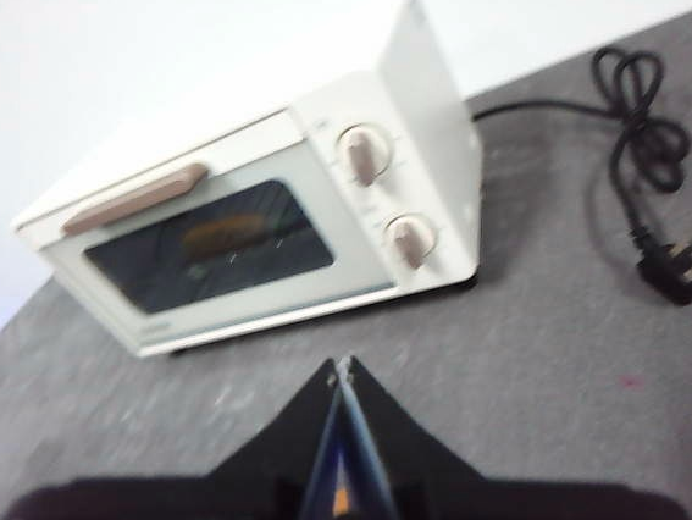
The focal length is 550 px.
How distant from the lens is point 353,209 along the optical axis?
0.392 m

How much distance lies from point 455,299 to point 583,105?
0.849 feet

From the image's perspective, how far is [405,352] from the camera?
16.62 inches

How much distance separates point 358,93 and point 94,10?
1.942 feet

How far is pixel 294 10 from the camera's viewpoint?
709 millimetres

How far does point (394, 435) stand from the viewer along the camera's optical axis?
0.092m

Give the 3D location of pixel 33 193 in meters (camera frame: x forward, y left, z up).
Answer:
(0.963, 0.545, 0.116)

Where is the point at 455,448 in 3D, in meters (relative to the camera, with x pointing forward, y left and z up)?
(0.337, -0.067, -0.116)

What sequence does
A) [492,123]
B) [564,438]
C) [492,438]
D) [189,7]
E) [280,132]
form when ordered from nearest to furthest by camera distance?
1. [564,438]
2. [492,438]
3. [280,132]
4. [492,123]
5. [189,7]

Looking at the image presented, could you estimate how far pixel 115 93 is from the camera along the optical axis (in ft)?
2.703

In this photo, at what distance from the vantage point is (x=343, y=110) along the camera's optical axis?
34.3 centimetres

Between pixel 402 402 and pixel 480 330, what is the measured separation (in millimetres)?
79

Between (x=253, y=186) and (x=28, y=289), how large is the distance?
903 millimetres

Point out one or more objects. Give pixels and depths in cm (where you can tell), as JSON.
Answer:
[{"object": "cord", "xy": [623, 192]}, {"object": "oven", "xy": [265, 219], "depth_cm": 41.6}]

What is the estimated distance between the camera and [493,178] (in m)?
0.558

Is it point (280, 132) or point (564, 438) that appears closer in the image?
point (564, 438)

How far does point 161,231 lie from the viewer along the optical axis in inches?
17.43

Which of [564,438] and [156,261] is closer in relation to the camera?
[564,438]
